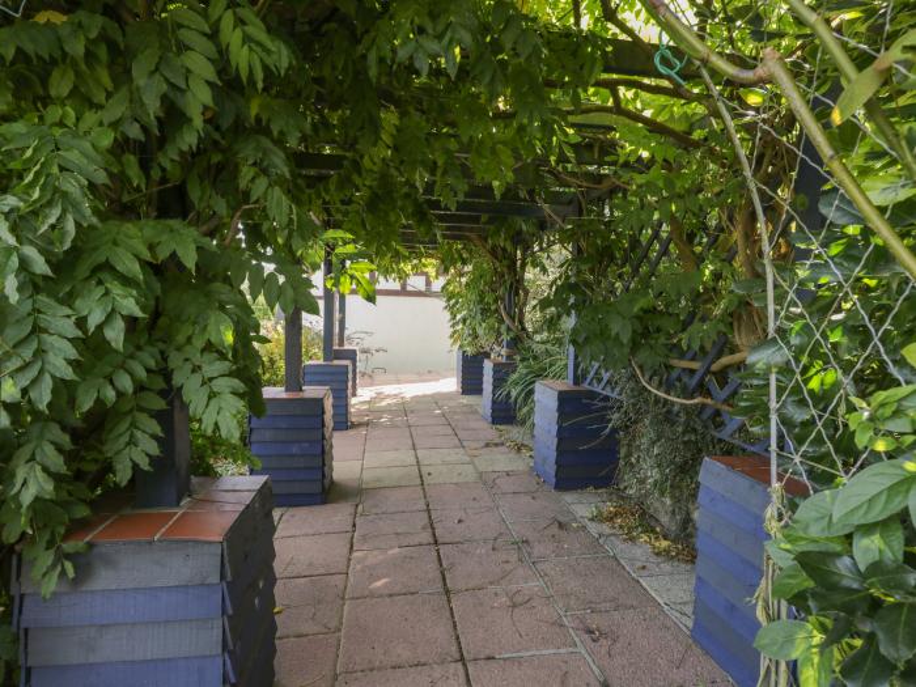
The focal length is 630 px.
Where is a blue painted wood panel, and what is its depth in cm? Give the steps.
Position in the image: (122, 605)
Endpoints: (22, 613), (221, 599)
Span in pixels = √((221 - 22)² + (613 - 599)²) = 199 px
Real span ≈ 52.1 cm
Distance = focal length × real span / span in pixels = 630 × 52.1 / 199 = 164.9 cm
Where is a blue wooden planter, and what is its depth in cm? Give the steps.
Position in the image: (295, 444)
Endpoints: (292, 391), (299, 504)
Span in pixels = √((299 - 292)² + (504 - 391)²) = 113 px
Real span ≈ 66.2 cm
Distance = focal length × real span / span in pixels = 630 × 66.2 / 113 = 369.1 cm
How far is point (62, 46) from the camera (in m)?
1.535
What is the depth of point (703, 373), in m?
2.879
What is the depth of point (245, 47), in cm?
157.2
